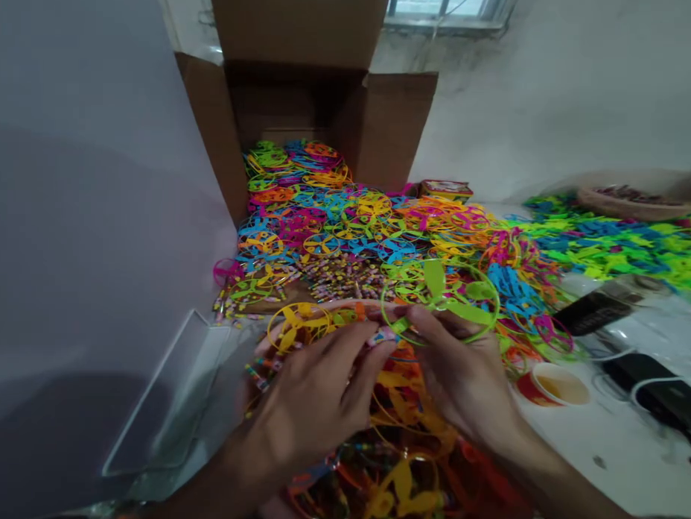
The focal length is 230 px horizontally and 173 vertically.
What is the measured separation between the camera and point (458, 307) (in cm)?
20.1

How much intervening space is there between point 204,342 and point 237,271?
22.5 cm

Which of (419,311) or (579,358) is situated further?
(579,358)

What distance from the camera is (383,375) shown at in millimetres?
267

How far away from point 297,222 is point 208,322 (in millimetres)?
387

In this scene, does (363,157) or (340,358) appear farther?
(363,157)

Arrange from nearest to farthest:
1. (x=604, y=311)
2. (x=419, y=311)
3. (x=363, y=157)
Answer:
(x=419, y=311) → (x=604, y=311) → (x=363, y=157)

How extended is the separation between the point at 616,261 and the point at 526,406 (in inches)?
27.09

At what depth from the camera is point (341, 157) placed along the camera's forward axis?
797 mm

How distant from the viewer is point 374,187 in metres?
0.730

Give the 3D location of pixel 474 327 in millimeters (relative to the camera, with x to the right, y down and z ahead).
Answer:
(105, 74, 206)

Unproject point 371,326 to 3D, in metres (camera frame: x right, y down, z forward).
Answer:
(0.019, 0.070, 0.189)

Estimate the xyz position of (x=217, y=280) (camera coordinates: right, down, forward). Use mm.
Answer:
(-280, 62, 490)

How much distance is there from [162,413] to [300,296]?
32.3 centimetres

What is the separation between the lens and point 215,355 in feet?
1.334

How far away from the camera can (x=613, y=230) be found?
89.4 centimetres

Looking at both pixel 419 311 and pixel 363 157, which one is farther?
pixel 363 157

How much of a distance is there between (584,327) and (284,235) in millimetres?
734

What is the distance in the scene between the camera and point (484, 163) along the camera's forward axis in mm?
1100

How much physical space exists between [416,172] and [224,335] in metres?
1.195

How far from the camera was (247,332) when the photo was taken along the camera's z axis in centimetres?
45.9

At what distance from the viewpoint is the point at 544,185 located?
1188 millimetres

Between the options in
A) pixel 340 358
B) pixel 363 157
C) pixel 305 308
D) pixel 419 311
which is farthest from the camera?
pixel 363 157
